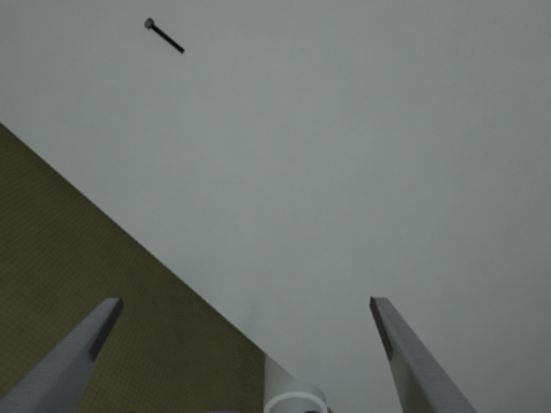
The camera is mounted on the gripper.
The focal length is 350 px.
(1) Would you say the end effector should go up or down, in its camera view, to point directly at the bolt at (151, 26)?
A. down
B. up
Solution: B.
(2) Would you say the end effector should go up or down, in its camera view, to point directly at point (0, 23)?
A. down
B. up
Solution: B.
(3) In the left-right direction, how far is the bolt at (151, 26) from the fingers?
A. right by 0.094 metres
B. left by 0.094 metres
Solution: B.
